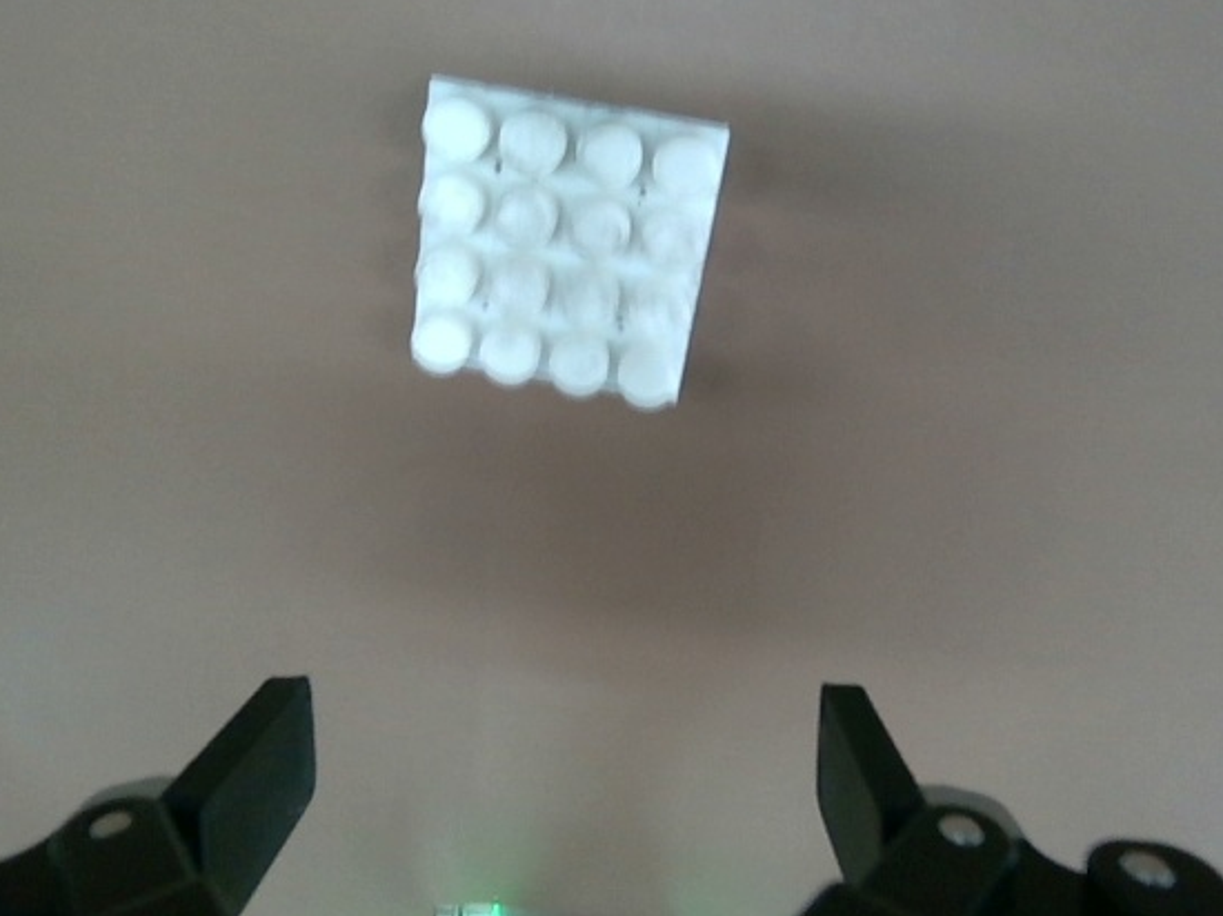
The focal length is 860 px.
Input: the block, width
Answer in millimeters.
Output: Maybe 125 mm.
